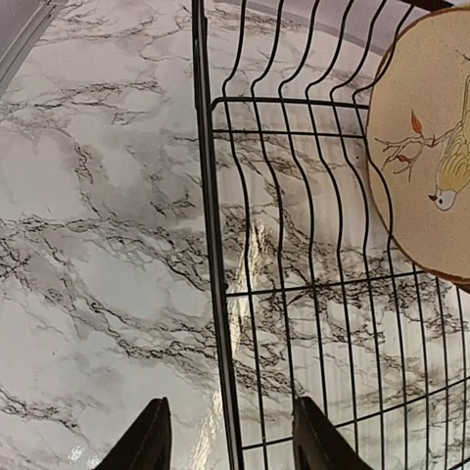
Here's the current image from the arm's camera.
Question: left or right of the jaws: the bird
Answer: right

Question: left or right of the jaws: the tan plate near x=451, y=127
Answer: right

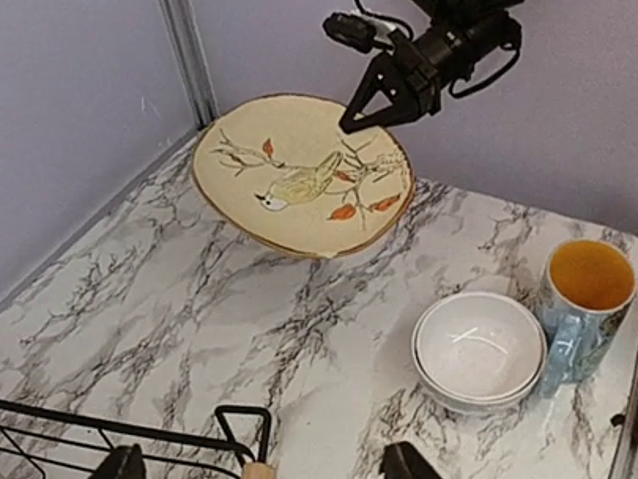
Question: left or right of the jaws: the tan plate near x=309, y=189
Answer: right

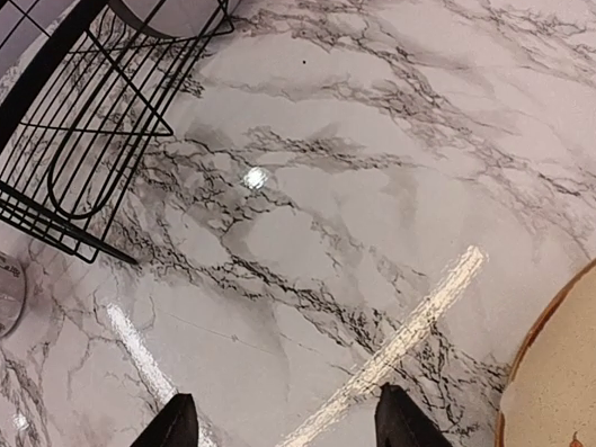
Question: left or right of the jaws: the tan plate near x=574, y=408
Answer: right

